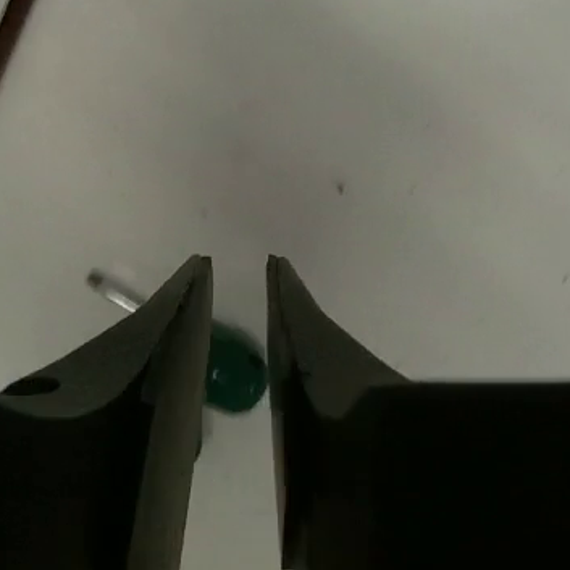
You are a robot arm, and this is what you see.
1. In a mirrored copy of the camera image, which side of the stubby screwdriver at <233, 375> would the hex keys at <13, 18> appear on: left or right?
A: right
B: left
A
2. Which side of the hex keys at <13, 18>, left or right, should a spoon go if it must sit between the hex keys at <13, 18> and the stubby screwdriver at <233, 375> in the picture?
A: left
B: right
B
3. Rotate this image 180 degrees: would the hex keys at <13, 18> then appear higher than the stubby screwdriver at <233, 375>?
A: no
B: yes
A
